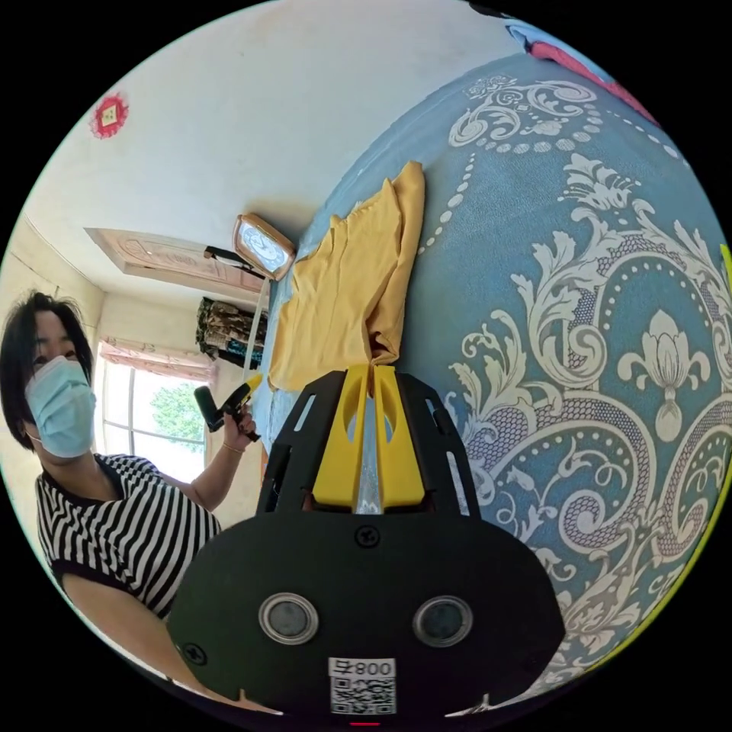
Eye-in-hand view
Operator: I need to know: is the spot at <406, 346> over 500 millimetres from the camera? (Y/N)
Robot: N
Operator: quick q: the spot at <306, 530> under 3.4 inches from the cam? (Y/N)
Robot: Y
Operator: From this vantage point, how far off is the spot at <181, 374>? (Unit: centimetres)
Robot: 278.3 centimetres
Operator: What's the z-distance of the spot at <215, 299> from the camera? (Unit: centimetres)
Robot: 241.9 centimetres
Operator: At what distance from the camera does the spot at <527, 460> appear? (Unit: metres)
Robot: 0.117 metres
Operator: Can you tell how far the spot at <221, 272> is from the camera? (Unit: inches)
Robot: 72.5 inches
